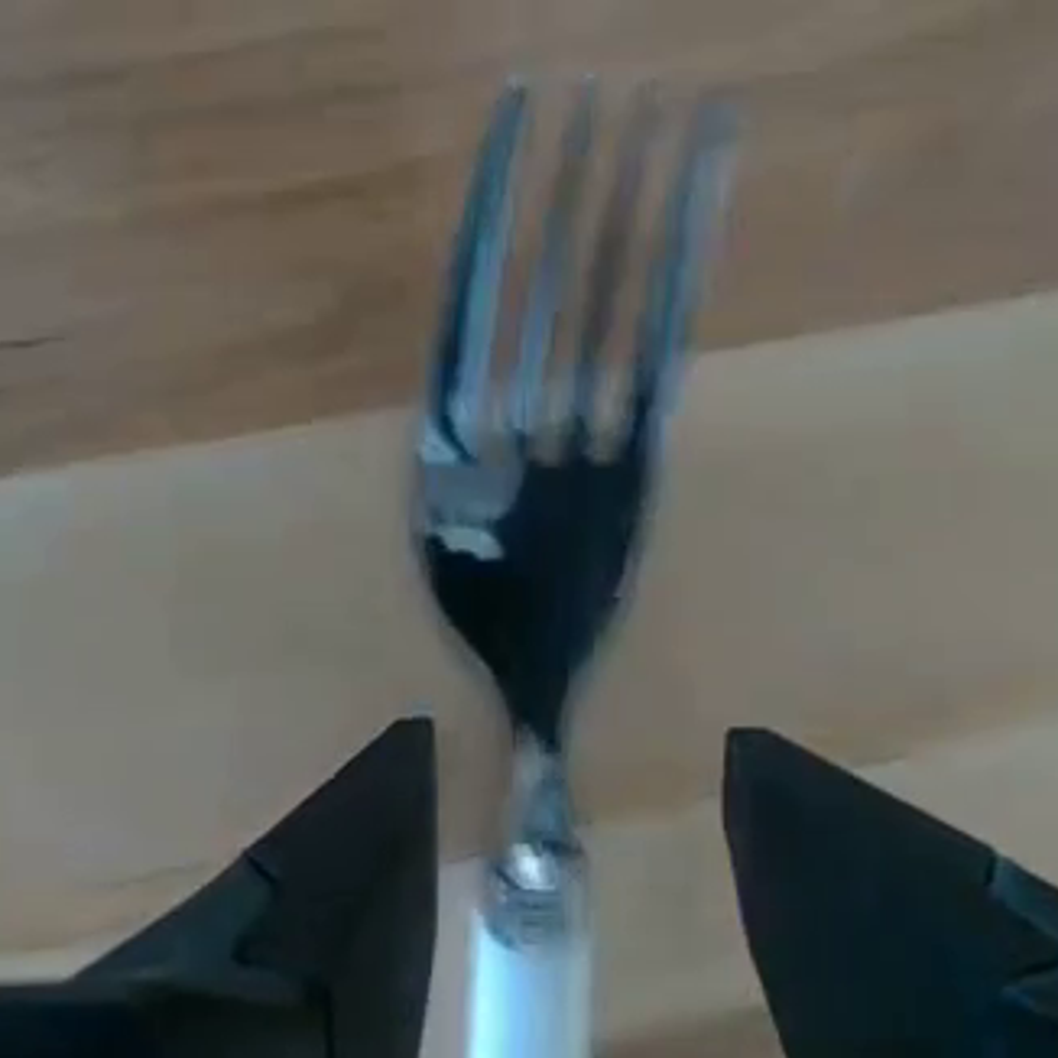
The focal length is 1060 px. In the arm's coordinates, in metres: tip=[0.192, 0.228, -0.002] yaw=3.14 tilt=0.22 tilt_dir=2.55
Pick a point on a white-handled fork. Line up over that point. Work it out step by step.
White-handled fork: at (540, 650)
Spot straight below the gripper: (598, 734)
Gap right in the image: about -0.007 m
Gap up in the image: about 0.013 m
Image right, in the arm's axes = (cos(yaw), sin(yaw)) = (cos(3.14), sin(3.14)) = (-1.000, 0.002)
Image up, in the arm's axes = (-sin(yaw), cos(yaw)) = (-0.002, -1.000)
Move = gap right * image right + gap up * image up = -0.007 * (-1.000, 0.002) + 0.013 * (-0.002, -1.000) = (0.007, -0.013) m
Goal = tip + move = (0.192, 0.228) + (0.007, -0.013) = (0.199, 0.215) m
Length of the move = sqrt(0.007^2 + (-0.013)^2) = 0.015 m
Lined up to begin with (within 0.02 m)? 0.015 < 0.02, so yes
